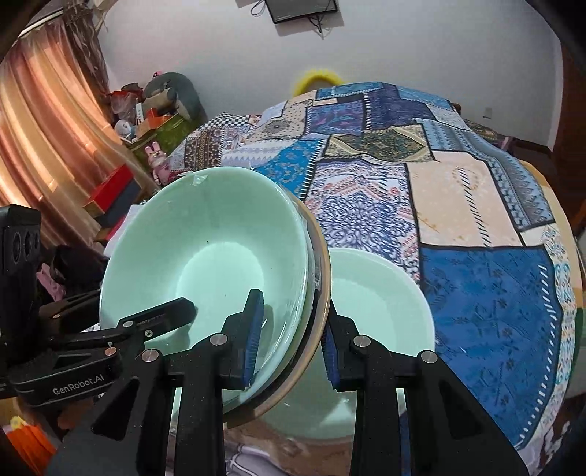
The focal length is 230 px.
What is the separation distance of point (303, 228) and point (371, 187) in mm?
275

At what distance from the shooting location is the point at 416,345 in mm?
156

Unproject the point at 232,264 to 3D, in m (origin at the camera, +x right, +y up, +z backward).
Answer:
(-0.037, -0.014, -0.151)

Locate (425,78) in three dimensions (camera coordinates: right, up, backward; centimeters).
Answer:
(90.6, 107.8, -98.0)

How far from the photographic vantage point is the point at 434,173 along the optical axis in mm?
307

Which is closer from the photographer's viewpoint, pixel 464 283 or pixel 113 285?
pixel 113 285

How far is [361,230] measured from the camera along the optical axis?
0.888ft

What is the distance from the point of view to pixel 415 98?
53.3cm

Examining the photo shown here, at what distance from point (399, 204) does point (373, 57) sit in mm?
1357

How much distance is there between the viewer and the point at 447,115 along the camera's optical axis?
0.467 m

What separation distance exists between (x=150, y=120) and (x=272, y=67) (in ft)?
2.962

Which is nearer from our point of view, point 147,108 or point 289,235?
point 289,235

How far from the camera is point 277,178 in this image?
435 millimetres

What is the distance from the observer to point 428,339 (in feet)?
0.500

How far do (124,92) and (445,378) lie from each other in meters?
2.197

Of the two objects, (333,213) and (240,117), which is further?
(240,117)

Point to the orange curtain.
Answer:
(40, 139)

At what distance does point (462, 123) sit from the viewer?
1.446 ft
